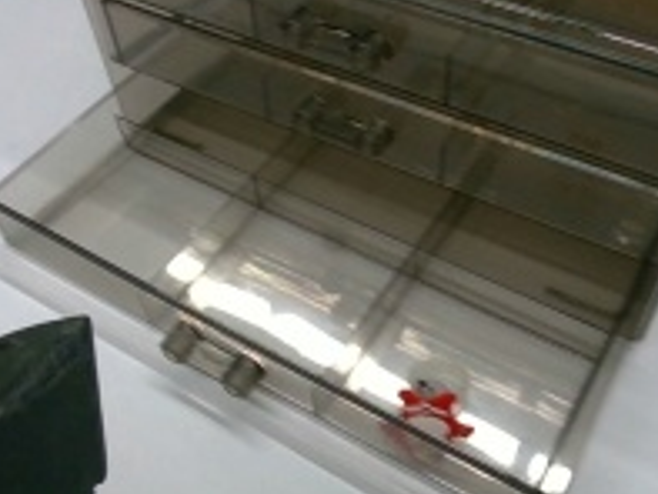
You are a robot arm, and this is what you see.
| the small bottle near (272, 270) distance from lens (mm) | no small bottle in this image |
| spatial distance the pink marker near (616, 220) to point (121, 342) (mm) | not found |
